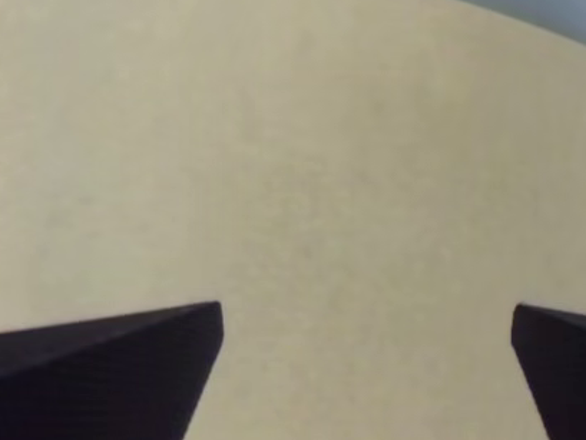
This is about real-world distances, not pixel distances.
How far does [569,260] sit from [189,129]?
29.0cm

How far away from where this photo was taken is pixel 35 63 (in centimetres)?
29.1

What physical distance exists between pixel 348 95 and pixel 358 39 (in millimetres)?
43

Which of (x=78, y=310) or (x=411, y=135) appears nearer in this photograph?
(x=78, y=310)

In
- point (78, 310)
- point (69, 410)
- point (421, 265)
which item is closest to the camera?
point (69, 410)

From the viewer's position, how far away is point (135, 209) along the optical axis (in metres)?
0.294

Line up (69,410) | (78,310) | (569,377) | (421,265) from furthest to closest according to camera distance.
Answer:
(421,265) → (78,310) → (569,377) → (69,410)

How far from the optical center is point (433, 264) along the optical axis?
0.317 m

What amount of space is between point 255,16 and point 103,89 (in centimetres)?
11.3

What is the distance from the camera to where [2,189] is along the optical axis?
28.2 cm

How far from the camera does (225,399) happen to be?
11.49 inches

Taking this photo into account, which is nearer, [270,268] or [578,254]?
[270,268]

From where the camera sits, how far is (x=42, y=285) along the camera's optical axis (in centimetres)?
28.2

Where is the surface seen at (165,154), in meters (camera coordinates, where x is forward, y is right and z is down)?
(0.300, -0.080, -0.040)

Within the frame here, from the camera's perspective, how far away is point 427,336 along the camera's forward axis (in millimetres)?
313

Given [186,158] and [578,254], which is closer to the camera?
[186,158]

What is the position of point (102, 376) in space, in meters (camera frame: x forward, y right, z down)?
(0.066, -0.028, 0.023)

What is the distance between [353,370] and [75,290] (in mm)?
181

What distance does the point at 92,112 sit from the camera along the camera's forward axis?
11.61 inches

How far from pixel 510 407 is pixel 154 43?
0.355m

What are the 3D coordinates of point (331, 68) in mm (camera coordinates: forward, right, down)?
(319, 24, -101)

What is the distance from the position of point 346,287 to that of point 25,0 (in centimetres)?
30.2

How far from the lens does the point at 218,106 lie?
307 mm
